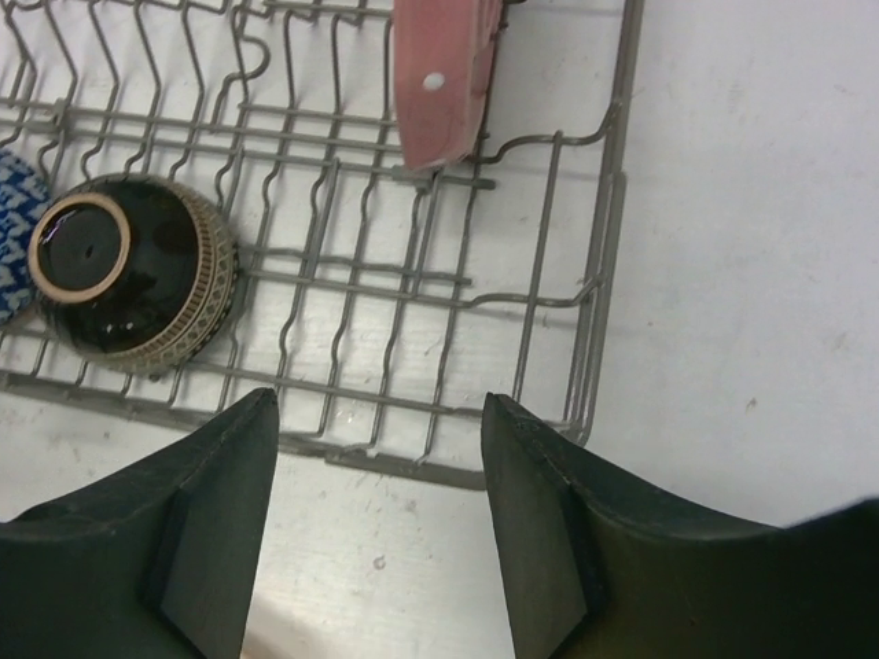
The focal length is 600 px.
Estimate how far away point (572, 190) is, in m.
0.330
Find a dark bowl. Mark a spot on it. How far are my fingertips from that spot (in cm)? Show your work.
Where the fingertips would meet: at (377, 401), depth ≈ 14.9 cm
Dark bowl: at (133, 246), depth ≈ 28.0 cm
Forward = object depth - fingertip depth = 28.0 - 14.9 = 13.1 cm
Right of the fingertips ≈ -11.8 cm
Down from the fingertips ≈ -5.7 cm
Total distance = √(forward² + right² + down²) = √(13.1² + (-11.8)² + (-5.7)²) = 18.5 cm
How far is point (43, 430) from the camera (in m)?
0.348
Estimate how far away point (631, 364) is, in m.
0.313
